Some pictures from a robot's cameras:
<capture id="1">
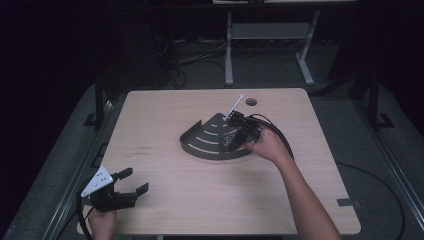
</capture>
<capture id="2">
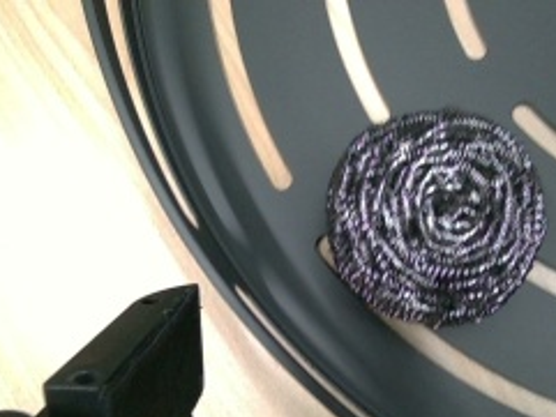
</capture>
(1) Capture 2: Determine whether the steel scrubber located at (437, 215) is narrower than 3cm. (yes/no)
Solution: no
